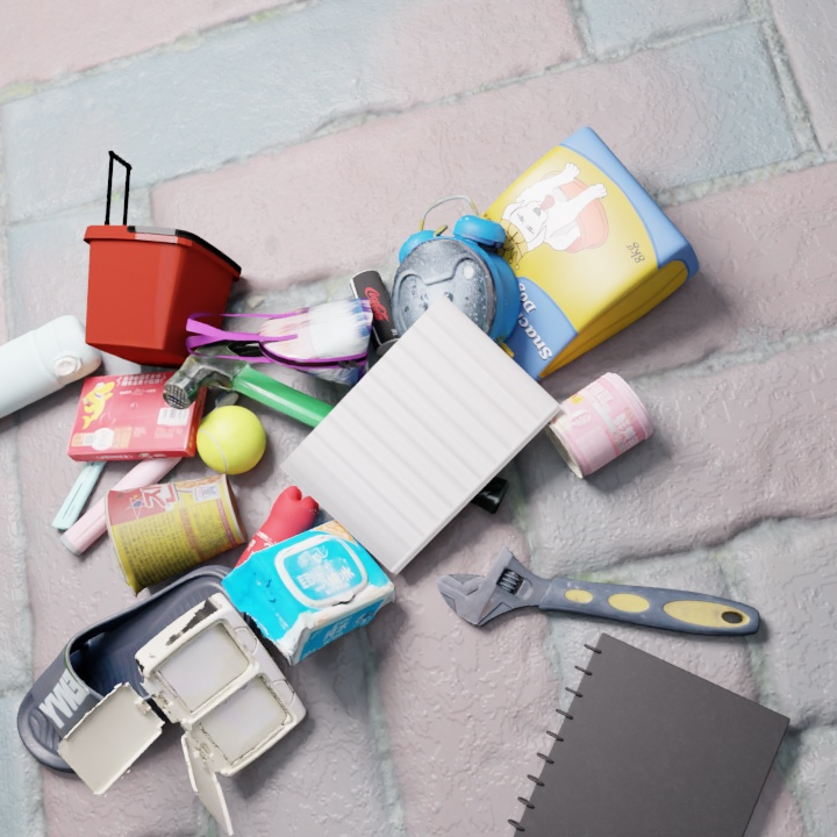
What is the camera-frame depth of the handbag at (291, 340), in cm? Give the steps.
Edges: (188, 318), (368, 354)
True size parallel to the image plane: about 17.0 cm
Size in pixels = sqrt((368 - 188)^2 + (354 - 318)^2) = 184 px
Focal length: about 1070 px
Depth = focal length * true size / size in pixels = 1070 * 17.0 / 184 = 98.9 cm
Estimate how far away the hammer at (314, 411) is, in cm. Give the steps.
Edges: (176, 371), (508, 483)
True size parallel to the image plane: about 32.5 cm
Size in pixels = sqrt((508 - 176)^2 + (483 - 371)^2) = 350 px
Depth = focal length * true size / size in pixels = 1070 * 32.5 / 350 = 99.4 cm
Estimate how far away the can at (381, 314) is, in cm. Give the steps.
Edges: (363, 271), (385, 352)
True size parallel to the image plane: about 8.2 cm
Size in pixels = sqrt((385 - 363)^2 + (352 - 271)^2) = 84 px
Depth = focal length * true size / size in pixels = 1070 * 8.2 / 84 = 104.5 cm
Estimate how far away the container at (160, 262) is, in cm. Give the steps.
Edges: (121, 156), (121, 358)
True size parallel to the image plane: about 19.7 cm
Size in pixels = 358 - 156 = 202 px
Depth = focal length * true size / size in pixels = 1070 * 19.7 / 202 = 104.4 cm
